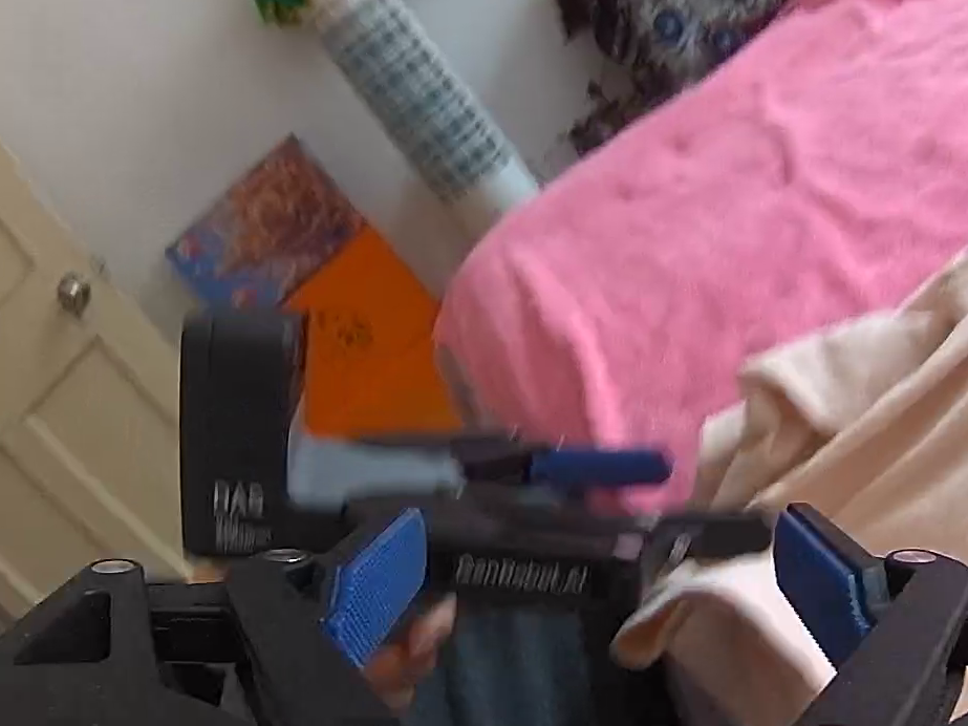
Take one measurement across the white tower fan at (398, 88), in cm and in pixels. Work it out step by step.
Actual size ~ 17.7 cm
Endpoints: (369, 111), (444, 54)
Size in pixels = sqrt((444 - 369)**2 + (111 - 54)**2) = 94 px
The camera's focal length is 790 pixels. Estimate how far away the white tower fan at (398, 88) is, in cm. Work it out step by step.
Distance = focal length * actual size / size in pixels = 790 * 17.7 / 94 = 148.8 cm
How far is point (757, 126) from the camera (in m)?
0.592
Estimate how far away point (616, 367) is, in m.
0.437
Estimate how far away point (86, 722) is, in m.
0.052
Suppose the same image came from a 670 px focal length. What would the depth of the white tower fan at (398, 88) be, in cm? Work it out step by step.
Distance = focal length * actual size / size in pixels = 670 * 17.7 / 94 = 126.2 cm
